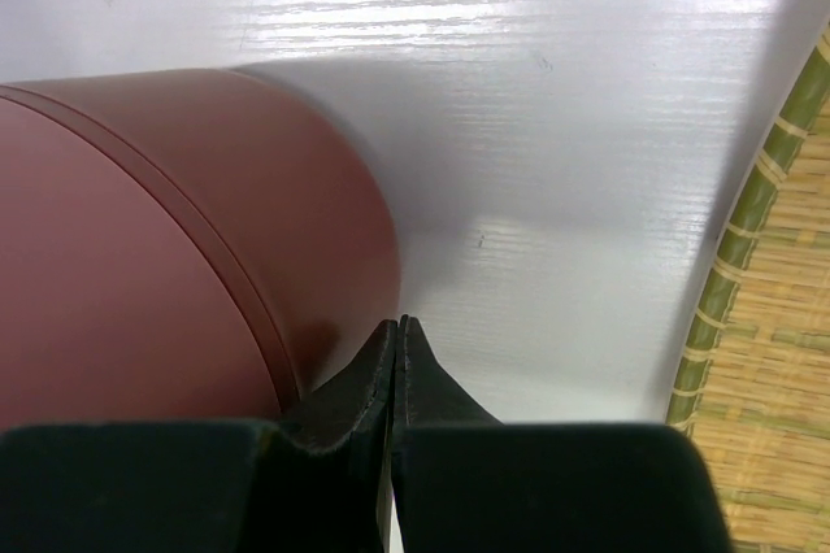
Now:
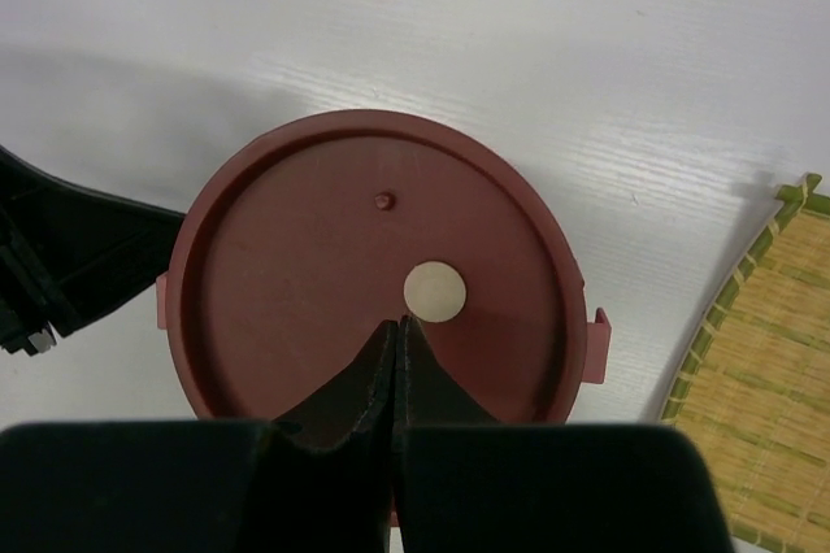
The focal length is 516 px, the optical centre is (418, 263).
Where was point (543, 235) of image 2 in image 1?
moved
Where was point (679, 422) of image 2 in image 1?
[699, 422]
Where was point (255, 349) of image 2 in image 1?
out of view
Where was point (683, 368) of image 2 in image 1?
[691, 338]
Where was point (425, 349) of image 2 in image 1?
on the gripper
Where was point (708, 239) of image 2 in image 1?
[703, 101]
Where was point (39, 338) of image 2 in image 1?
moved
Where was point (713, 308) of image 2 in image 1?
[729, 232]
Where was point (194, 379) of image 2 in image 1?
moved
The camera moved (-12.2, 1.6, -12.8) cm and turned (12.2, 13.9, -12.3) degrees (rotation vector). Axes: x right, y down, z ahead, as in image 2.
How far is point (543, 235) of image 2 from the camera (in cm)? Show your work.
Match in image 1: it moved, so can't triangulate
Depth by eye ~ 14.4 cm
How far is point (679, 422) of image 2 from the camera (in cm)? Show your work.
Match in image 1: (699, 422)
Lens distortion: small
Without the rotation = (699, 422) rotated by (-12.2, -13.9, 12.3) degrees = (522, 577)
Shift in x = 522 - 679 = -157 px
Pixels from centre = 522 - 418 = 104 px
Depth = (focal length * move right - pixels from centre * move ahead) / shift = (516 * (-12.2) - 104 * (-12.8)) / (-157) = (-6295.2 - (-1331.2)) / (-157) = -4964 / (-157) = 31.6 cm
